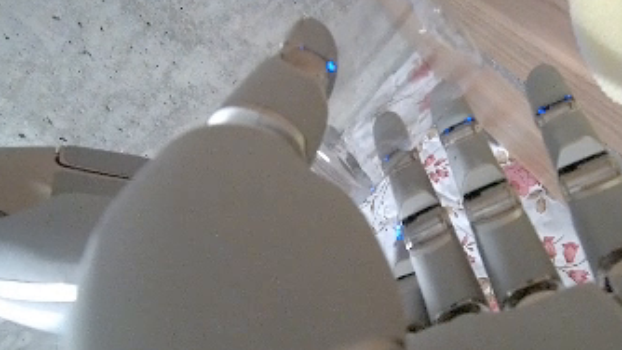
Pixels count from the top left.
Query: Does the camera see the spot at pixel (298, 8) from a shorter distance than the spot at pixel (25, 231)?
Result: no
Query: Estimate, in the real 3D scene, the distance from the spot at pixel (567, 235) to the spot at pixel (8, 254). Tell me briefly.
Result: Somewhere around 55.8 cm.
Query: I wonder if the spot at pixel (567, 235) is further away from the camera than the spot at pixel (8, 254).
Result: yes
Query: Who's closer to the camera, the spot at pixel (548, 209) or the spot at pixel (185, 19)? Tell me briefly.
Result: The spot at pixel (548, 209) is closest.
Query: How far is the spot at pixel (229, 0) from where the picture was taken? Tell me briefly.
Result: That's 77.1 cm.
